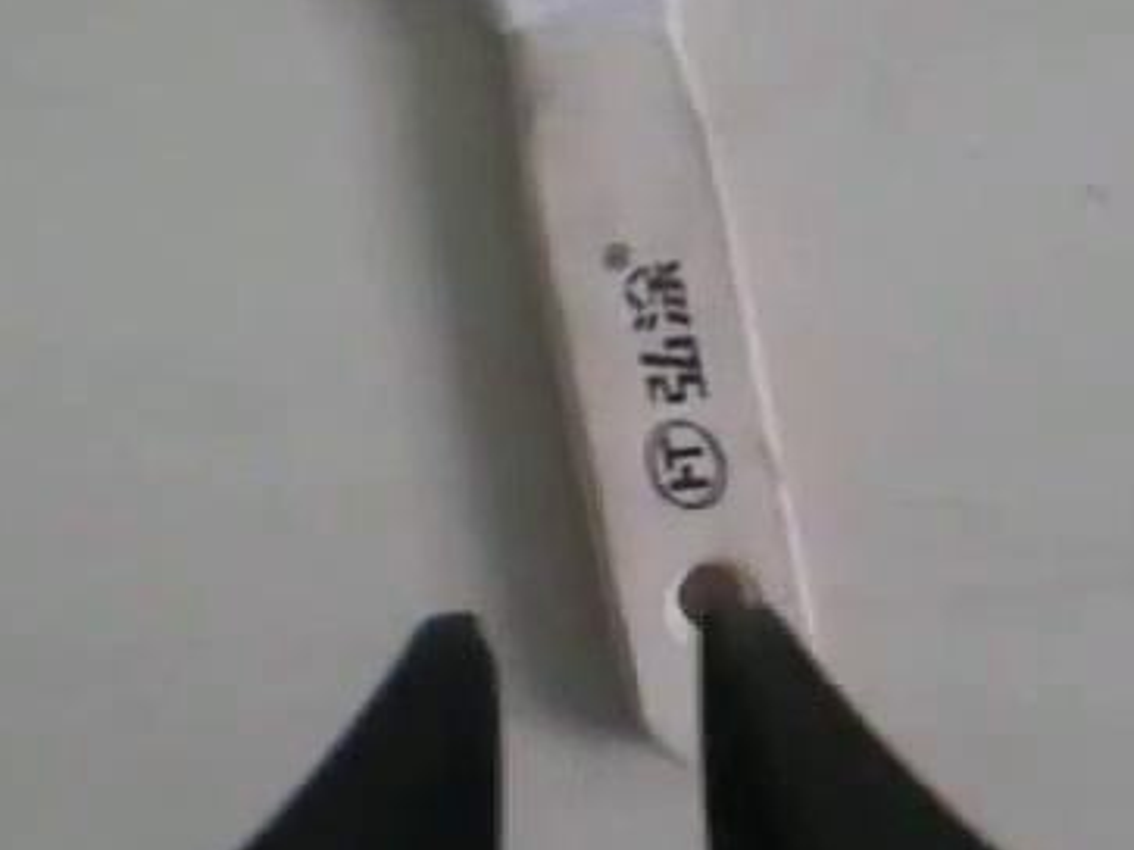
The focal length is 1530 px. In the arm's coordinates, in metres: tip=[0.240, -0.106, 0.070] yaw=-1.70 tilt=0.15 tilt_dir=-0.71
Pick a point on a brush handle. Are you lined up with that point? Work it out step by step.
Brush handle: pixel (651, 326)
Spot straight below the gripper: (538, 404)
Gap right in the picture ≈ 0.013 m
Gap up in the picture ≈ 0.013 m
Picture right, in the arm's axes = (cos(yaw), sin(yaw)) = (cos(-1.70), sin(-1.70)) = (-0.129, -0.992)
Picture up, in the arm's axes = (-sin(yaw), cos(yaw)) = (0.992, -0.129)
Move = gap right × picture right + gap up × picture up = 0.013 × (-0.129, -0.992) + 0.013 × (0.992, -0.129) = (0.011, -0.015) m
Target = tip + move = (0.240, -0.106) + (0.011, -0.015) = (0.251, -0.121) m
Length of the move = √(0.011² + (-0.015)²) = 0.019 m
Lined up (within 0.02 m)? 0.019 < 0.02, so yes
